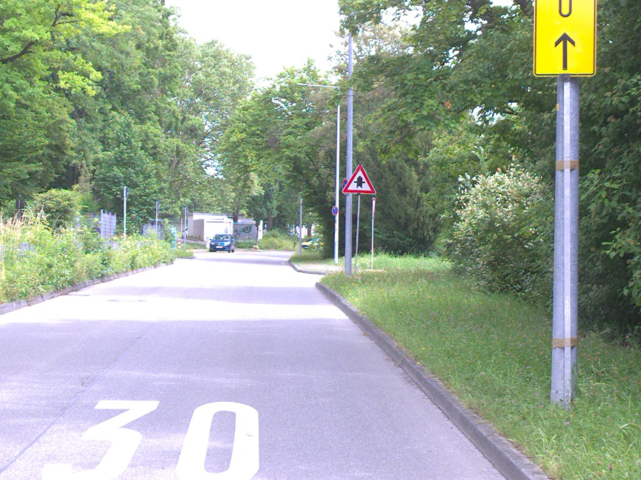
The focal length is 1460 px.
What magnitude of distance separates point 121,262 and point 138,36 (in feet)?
73.4

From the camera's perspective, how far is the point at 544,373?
37.9 feet

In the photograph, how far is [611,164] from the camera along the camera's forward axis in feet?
48.7

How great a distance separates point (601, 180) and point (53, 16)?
43.0m

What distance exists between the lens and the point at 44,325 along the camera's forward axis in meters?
20.3

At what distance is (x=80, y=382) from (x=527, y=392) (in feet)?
14.9

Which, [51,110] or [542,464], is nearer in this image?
[542,464]

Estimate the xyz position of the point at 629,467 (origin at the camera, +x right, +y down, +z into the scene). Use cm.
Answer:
(155, 114, 735)

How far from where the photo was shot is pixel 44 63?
173 feet

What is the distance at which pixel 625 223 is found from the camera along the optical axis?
13836 millimetres

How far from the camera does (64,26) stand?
51.2 m

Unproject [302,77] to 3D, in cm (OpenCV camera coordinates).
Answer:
(-97, -873, 7864)

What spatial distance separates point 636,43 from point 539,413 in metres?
4.71

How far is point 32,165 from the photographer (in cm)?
5191

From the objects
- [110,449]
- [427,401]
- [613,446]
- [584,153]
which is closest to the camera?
[613,446]

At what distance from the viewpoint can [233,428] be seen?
1070 centimetres

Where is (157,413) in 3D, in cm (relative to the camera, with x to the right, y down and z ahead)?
(-128, 135, 1140)

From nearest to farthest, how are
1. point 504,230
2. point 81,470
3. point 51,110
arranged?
point 81,470
point 504,230
point 51,110

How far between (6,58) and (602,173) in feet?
162

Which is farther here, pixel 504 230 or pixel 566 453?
pixel 504 230

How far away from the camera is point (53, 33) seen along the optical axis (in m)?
49.5

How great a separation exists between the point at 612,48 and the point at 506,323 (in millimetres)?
5289

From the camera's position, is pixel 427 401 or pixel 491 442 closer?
pixel 491 442
